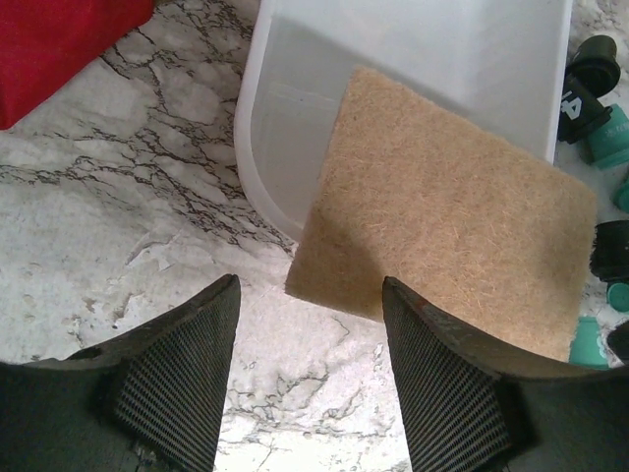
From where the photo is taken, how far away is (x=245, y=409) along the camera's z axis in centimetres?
20.5

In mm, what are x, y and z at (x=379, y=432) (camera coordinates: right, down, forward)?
(40, 119, 233)

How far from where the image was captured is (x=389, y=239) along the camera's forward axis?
0.155 metres

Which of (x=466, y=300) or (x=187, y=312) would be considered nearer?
(x=187, y=312)

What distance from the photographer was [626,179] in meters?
0.318

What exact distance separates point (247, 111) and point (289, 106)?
7.7cm

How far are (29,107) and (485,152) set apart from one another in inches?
7.92

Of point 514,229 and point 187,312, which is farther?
point 514,229

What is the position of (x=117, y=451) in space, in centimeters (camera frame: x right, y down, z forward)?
(-3.3, 3.6, 6.4)

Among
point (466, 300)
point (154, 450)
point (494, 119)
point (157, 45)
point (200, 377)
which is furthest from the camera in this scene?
point (494, 119)

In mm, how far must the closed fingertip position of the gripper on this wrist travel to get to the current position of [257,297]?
67

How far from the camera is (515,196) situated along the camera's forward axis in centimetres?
17.8

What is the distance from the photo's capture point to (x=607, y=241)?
0.943ft

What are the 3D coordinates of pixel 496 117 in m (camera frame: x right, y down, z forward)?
(0.115, -0.076, 0.242)

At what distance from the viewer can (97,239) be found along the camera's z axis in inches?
7.26

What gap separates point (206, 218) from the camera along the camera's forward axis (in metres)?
0.203

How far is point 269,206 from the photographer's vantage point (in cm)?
15.0

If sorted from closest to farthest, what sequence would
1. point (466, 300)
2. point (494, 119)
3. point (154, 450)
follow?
point (154, 450) → point (466, 300) → point (494, 119)

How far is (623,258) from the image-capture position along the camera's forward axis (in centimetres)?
27.8

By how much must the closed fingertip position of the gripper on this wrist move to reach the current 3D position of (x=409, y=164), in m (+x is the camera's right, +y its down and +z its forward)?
(0.046, -0.048, 0.011)

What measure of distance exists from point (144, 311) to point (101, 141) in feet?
0.282

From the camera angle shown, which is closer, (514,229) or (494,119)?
(514,229)

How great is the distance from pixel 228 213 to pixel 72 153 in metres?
0.079

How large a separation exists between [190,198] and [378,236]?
0.104 m

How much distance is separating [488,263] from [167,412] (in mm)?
144

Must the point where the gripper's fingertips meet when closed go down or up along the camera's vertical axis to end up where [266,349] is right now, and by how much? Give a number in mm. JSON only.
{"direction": "down", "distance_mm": 44}

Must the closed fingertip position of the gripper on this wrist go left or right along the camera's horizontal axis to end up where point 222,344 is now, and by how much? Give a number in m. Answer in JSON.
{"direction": "left", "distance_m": 0.023}
